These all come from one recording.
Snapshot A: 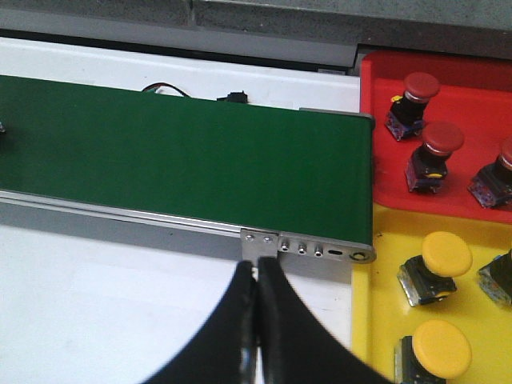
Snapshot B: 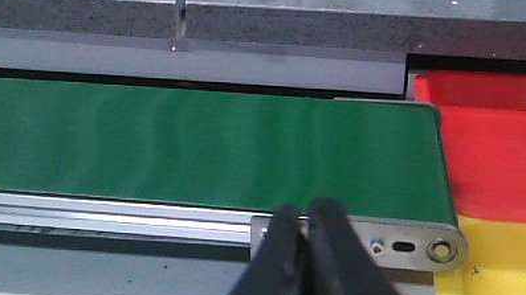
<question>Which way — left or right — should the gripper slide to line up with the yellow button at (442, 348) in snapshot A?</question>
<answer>Right</answer>
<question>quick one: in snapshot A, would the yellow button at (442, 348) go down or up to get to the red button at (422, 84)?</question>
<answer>Up</answer>
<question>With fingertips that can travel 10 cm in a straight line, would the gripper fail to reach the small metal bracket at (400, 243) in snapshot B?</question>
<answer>Yep</answer>
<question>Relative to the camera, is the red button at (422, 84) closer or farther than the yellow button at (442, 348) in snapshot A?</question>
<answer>Farther</answer>
